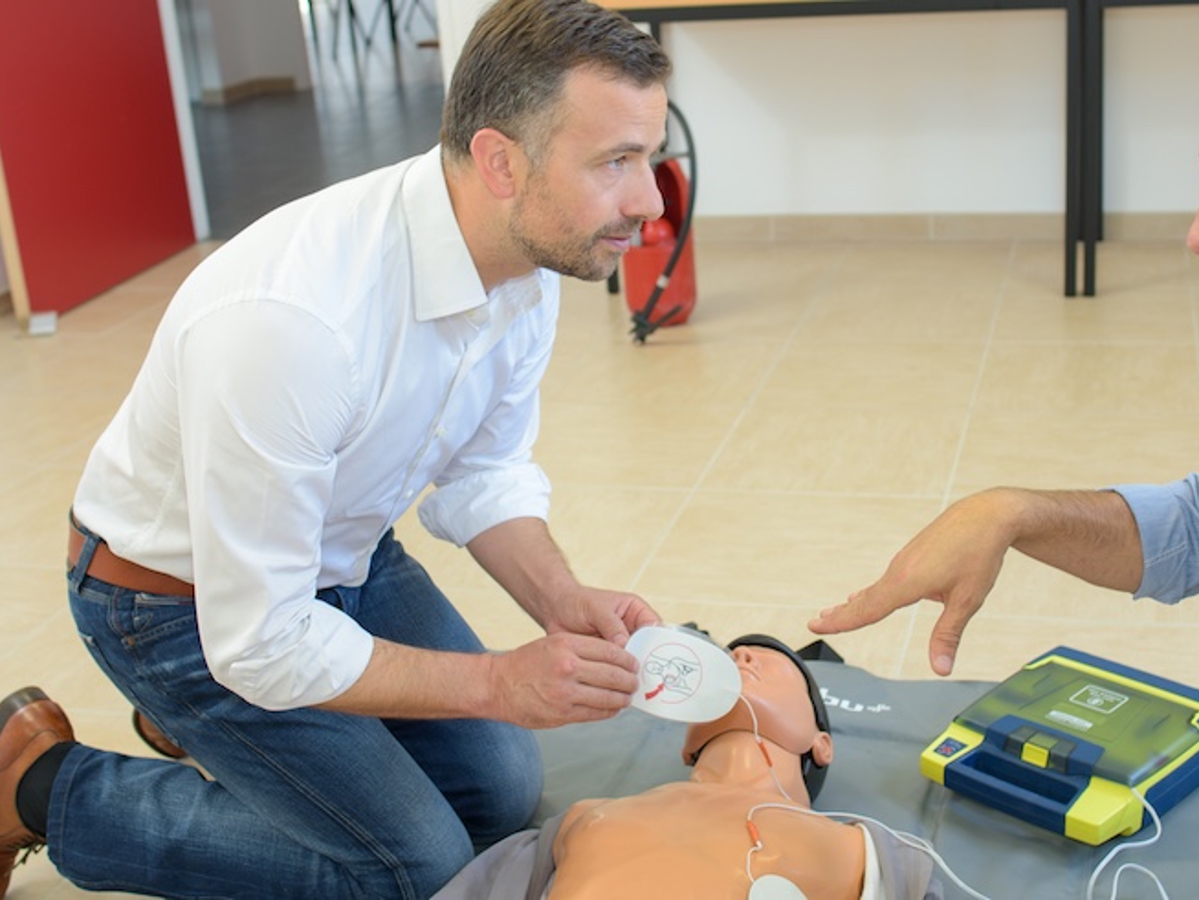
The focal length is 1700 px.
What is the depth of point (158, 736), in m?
2.219
